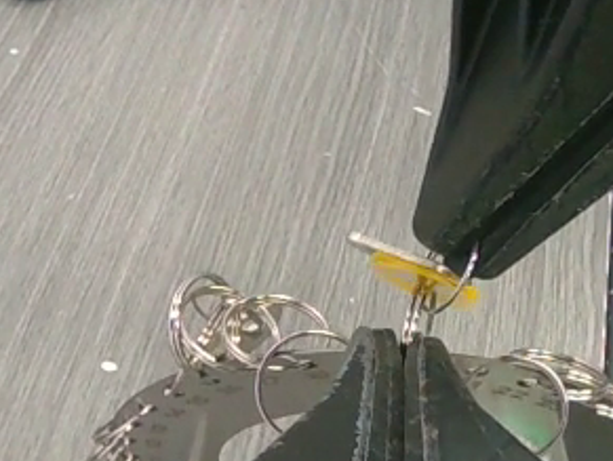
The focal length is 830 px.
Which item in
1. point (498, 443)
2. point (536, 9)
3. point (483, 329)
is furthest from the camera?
point (483, 329)

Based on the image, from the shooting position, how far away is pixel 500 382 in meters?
0.157

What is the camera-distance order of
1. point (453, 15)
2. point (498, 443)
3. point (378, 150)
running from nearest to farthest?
point (498, 443)
point (453, 15)
point (378, 150)

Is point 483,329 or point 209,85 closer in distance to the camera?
point 483,329

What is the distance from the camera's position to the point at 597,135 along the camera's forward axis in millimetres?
110

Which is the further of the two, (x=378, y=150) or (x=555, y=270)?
(x=378, y=150)

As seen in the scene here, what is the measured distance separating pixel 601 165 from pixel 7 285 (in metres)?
0.276

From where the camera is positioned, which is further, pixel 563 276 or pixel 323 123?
pixel 323 123

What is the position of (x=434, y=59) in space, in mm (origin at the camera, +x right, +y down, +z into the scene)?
(65, -86, 416)

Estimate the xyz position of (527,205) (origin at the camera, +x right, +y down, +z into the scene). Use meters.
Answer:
(0.033, -0.004, 0.122)

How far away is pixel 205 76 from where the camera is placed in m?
0.403

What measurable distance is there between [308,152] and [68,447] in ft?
0.525

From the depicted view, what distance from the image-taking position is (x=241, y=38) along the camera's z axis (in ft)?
1.372

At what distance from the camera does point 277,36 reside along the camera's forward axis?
0.419m

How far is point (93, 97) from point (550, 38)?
1.028 feet

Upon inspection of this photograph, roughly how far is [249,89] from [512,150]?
296mm

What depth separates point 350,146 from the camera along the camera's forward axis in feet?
1.255

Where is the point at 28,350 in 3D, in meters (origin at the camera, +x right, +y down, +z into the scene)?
(-0.102, 0.045, 0.323)

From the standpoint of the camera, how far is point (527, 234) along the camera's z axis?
12.6cm

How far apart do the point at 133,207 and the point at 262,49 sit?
10.8 centimetres

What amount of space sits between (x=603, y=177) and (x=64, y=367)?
250 millimetres

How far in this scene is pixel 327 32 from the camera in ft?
1.388

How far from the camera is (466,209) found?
0.125 metres
